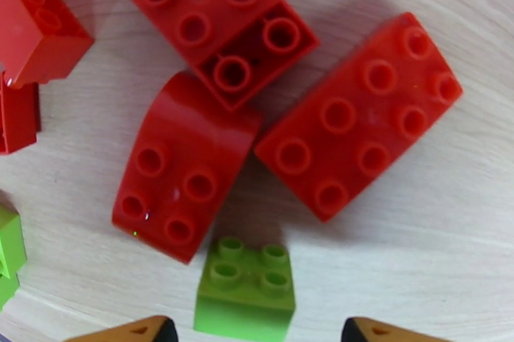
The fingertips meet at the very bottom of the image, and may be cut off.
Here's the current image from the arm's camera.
Operator: how far do my fingers have to go to hit the red arch, each way
Use centimeters.
Robot: 2.3 cm left, 5.1 cm up and 1.9 cm forward, gripper frame.
Operator: How far must you still advance to be level with the glossy green brick? Use centimeters.
Robot: Close to 0.7 cm.
Operator: Find the left/right offset of the glossy green brick relative to the tips of the gripper. Use centimeters.
Robot: Best guess: 0.6 cm left.
Operator: In the wrist camera, up or down from the end effector centerline, how far is the glossy green brick? Use centimeters.
Robot: 1.3 cm up relative to the gripper axis.
